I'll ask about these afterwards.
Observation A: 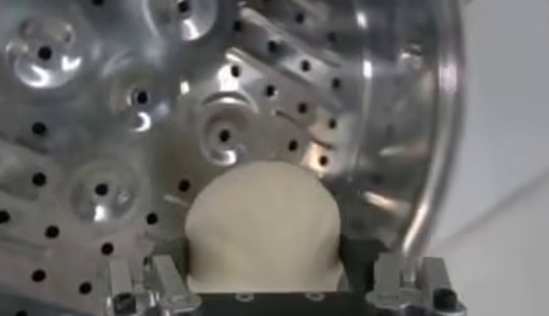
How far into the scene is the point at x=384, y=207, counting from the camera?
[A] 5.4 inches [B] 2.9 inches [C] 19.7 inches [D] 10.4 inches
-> D
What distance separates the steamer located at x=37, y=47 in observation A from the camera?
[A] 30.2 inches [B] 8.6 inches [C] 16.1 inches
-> B
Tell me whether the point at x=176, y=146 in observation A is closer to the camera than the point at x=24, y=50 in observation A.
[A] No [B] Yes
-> A
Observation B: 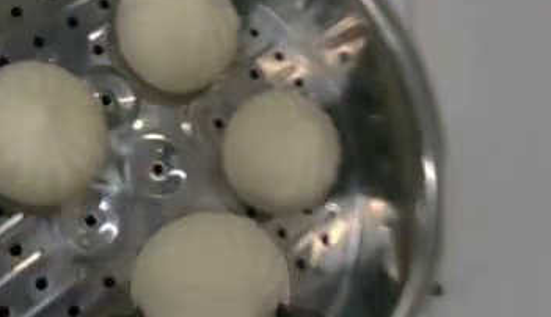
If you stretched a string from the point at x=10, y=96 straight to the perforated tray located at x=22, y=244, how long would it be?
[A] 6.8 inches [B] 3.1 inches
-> B
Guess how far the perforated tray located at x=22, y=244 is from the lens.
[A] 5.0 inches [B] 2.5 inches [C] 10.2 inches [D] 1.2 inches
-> C
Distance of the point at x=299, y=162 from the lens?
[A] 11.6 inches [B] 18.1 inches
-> A
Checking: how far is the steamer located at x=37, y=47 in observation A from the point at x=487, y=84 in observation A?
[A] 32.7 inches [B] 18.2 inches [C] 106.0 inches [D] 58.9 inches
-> B
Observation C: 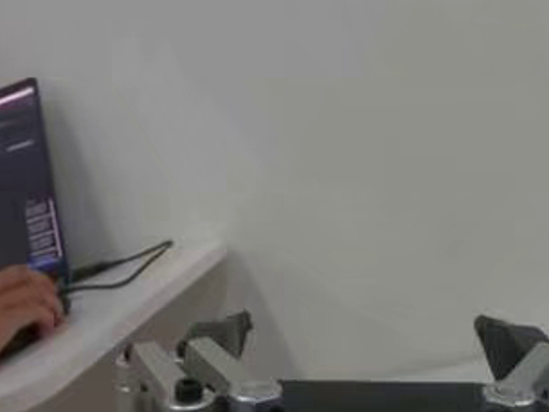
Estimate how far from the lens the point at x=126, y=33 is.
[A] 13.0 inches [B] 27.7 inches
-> B
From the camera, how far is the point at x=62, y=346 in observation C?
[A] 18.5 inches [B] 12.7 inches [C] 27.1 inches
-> A
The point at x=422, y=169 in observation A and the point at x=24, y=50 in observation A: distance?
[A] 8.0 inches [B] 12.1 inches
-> A
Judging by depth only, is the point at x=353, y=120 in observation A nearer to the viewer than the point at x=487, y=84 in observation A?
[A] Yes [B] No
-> A
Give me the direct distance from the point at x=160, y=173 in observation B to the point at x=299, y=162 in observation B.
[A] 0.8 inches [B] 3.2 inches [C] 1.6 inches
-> B
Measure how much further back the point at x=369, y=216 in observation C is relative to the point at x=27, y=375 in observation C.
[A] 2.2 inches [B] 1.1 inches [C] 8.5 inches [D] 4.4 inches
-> C
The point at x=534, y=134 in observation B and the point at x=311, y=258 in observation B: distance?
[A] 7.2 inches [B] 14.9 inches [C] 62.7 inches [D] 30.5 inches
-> B
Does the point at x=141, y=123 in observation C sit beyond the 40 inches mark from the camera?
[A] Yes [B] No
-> B
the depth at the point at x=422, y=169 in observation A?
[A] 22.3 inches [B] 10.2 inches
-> B
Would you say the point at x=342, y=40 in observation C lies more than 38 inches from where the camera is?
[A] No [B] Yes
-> A
